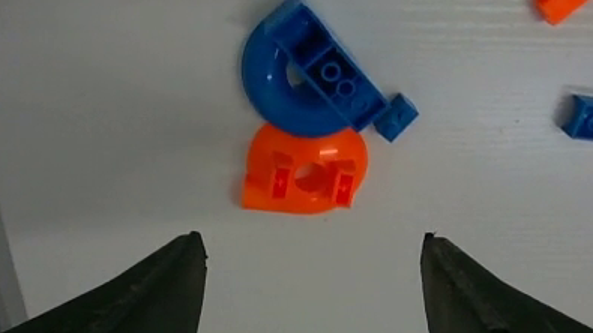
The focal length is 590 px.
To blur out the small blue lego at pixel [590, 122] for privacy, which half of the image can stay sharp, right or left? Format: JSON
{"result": "left"}
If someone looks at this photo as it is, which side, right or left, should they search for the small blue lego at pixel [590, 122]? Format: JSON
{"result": "right"}
